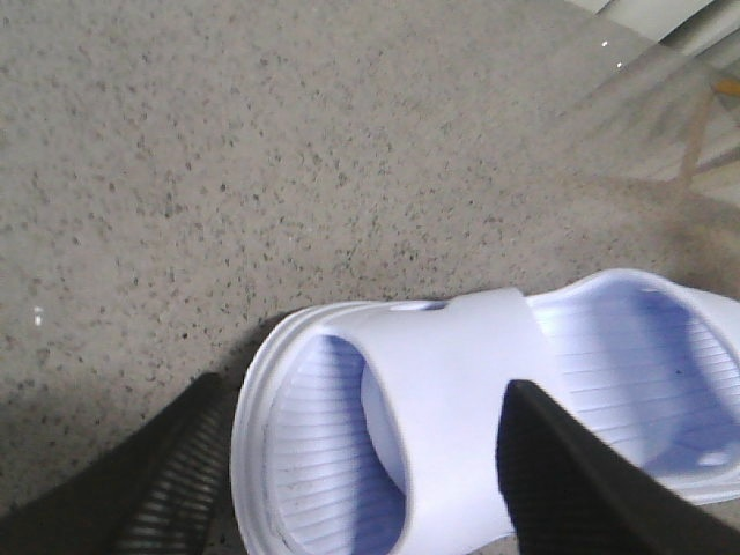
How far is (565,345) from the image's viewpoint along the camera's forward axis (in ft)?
0.85

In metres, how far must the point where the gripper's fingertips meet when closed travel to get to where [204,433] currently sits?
0.04

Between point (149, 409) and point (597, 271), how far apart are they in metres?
0.31

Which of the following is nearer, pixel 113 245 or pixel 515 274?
pixel 113 245

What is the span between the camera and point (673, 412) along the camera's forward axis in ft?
0.84

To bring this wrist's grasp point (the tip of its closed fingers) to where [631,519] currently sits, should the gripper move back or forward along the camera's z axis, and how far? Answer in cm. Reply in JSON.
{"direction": "back", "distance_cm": 4.7}

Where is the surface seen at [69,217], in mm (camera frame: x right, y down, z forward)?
(-98, -12, 187)

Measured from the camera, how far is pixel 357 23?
336mm

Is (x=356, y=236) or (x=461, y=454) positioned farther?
(x=356, y=236)

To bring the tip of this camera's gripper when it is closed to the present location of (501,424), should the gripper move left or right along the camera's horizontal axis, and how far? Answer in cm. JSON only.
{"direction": "right", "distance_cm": 2.6}

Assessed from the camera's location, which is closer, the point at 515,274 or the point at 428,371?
the point at 428,371

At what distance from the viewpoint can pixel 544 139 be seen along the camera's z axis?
422mm

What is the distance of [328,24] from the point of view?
31.8 centimetres

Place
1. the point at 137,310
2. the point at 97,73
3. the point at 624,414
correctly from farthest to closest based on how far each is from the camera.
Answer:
the point at 624,414 > the point at 97,73 > the point at 137,310

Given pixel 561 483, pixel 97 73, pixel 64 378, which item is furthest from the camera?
pixel 97 73

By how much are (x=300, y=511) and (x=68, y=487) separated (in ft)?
0.33

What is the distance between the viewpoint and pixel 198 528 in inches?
3.72

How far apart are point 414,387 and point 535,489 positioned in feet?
0.28

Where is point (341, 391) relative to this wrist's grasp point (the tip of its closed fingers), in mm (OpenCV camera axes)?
(-9, 12, 73)

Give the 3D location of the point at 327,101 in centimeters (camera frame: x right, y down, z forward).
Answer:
(-2.2, -7.8, 29.1)

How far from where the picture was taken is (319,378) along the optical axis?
0.610 feet

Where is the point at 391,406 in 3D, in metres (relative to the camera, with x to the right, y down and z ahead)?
(0.006, 0.047, 0.176)

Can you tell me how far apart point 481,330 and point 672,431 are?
0.371 feet

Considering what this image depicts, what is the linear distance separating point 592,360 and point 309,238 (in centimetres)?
14.1

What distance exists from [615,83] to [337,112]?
395mm

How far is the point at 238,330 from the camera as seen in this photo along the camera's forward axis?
8.16 inches

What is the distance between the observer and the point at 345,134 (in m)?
0.29
